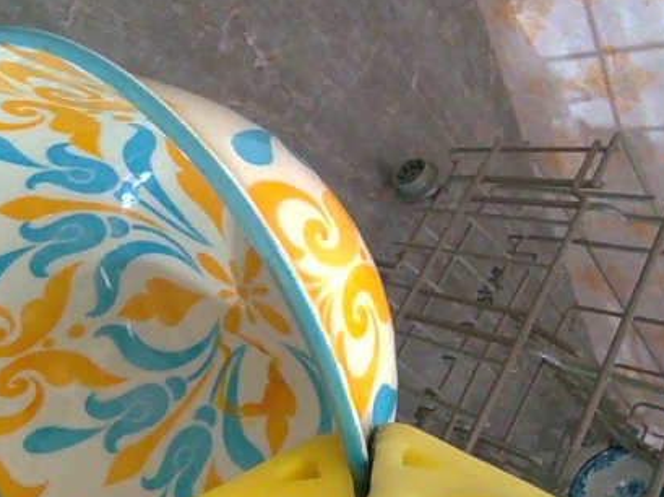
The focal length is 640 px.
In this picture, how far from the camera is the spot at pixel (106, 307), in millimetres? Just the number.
162

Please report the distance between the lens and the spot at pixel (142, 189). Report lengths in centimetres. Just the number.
15.3

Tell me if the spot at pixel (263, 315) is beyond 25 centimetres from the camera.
Nope.

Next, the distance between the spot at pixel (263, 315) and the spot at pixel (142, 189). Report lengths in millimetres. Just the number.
42

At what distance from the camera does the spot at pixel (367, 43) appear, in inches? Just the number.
17.5

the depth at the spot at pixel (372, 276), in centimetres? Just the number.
10.2

